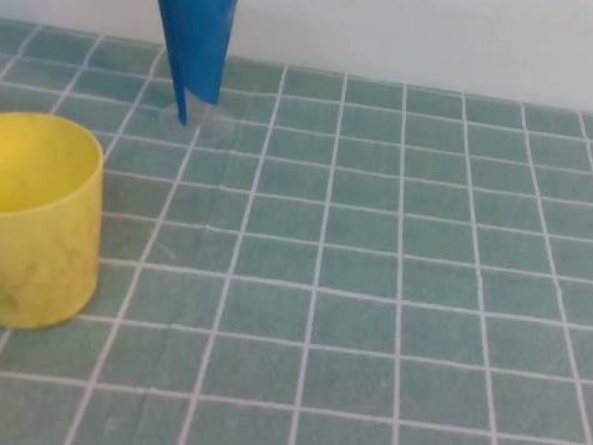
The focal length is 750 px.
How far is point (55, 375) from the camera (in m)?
0.369
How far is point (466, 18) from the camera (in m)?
0.616
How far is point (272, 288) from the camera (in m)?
0.438
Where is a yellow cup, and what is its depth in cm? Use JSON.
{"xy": [35, 218], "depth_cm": 32.8}
